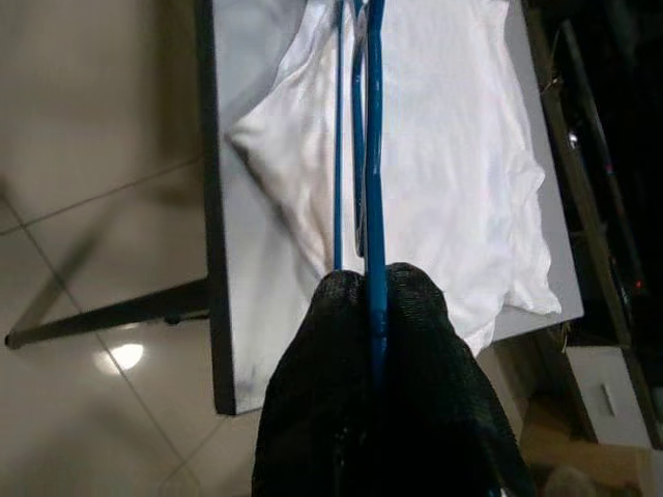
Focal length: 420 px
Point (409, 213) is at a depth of 13in.
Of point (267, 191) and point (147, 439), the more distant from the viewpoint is point (147, 439).
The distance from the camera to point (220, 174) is 8in.
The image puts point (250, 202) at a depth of 9in.
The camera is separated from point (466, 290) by 15in.
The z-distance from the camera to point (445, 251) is 14in.
